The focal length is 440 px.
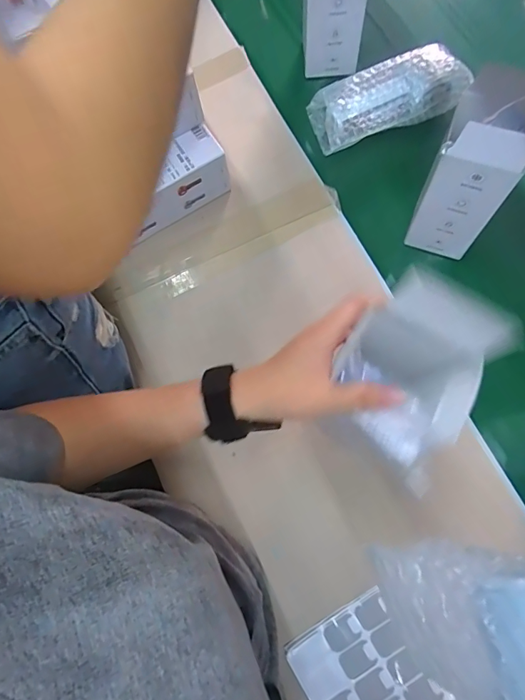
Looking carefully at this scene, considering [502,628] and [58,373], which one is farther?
[58,373]

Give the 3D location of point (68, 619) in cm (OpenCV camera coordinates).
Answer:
(-7.5, 10.3, 16.8)

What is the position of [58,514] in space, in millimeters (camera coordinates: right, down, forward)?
(-86, 70, 186)

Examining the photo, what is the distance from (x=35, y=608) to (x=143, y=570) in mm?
44

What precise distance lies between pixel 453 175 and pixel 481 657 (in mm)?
384

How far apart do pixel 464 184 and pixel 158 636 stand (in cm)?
43.8

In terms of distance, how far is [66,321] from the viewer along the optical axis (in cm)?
36.0

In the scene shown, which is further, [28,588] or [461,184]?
[461,184]

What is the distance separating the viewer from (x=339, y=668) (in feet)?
1.407

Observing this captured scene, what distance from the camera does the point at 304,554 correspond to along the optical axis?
19.33 inches

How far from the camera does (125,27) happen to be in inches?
8.28

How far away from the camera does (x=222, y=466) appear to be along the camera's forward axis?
0.540 m

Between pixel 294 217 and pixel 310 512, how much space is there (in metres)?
0.368

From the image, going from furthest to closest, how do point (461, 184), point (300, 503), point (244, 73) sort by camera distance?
point (244, 73), point (300, 503), point (461, 184)

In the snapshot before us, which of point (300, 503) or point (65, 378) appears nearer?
point (65, 378)

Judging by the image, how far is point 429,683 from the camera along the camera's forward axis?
41.6 centimetres

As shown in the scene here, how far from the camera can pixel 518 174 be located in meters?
0.394

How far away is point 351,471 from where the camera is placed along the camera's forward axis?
52.2 centimetres

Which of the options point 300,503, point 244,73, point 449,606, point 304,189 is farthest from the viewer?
point 244,73

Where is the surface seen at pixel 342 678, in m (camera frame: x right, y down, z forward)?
(0.078, 0.320, 0.426)

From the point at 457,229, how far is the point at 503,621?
39.7 cm

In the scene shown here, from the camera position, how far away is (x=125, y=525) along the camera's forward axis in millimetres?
202

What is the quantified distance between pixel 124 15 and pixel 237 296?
35.9cm
